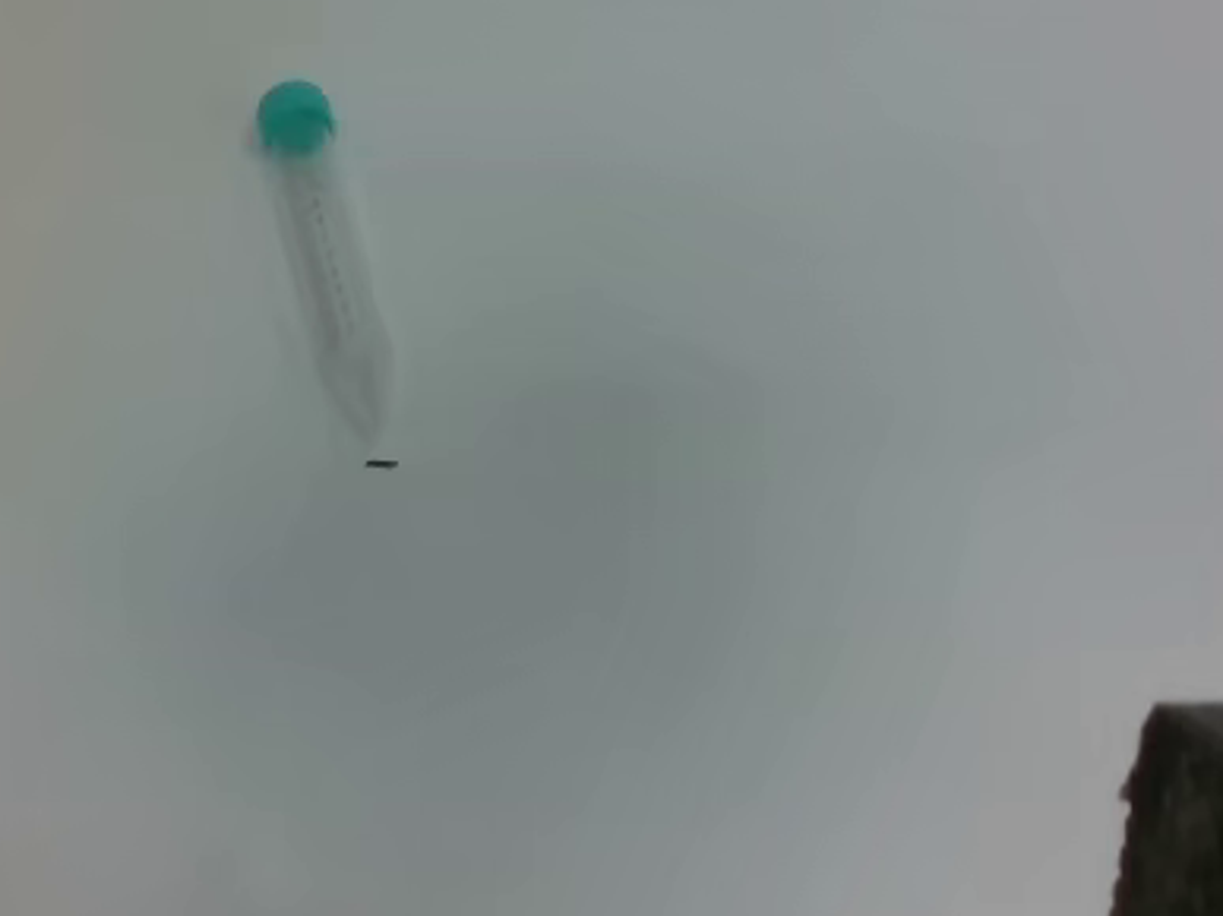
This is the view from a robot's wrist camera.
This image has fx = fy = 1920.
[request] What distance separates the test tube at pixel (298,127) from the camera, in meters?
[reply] 0.549 meters.
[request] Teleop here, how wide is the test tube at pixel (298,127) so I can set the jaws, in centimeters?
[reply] 2.1 centimeters.
